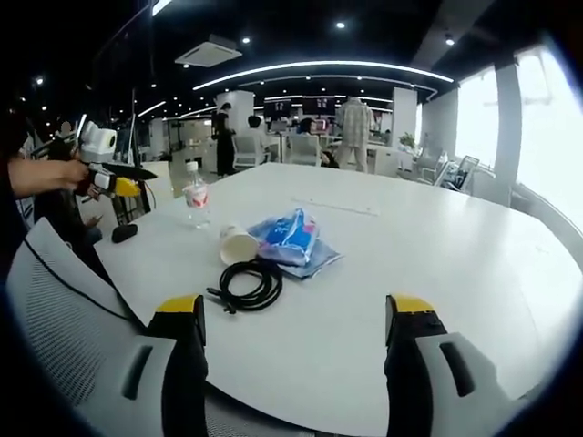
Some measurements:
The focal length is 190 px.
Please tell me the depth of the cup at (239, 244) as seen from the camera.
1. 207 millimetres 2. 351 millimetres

2

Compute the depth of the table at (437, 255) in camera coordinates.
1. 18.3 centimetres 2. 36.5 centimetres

2

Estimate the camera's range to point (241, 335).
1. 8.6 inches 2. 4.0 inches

1

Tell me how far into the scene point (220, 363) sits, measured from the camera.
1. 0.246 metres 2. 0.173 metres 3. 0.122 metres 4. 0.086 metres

2

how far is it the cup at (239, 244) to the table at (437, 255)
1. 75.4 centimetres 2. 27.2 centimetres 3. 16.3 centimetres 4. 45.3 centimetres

4

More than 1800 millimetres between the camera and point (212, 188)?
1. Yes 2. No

2

